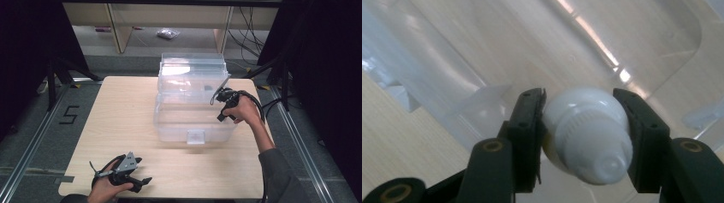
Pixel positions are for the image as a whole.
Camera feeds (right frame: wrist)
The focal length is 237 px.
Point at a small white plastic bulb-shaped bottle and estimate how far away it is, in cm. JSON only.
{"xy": [586, 135], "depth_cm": 7.1}
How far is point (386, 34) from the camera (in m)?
0.124
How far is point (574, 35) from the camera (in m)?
0.208
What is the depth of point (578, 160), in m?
0.069
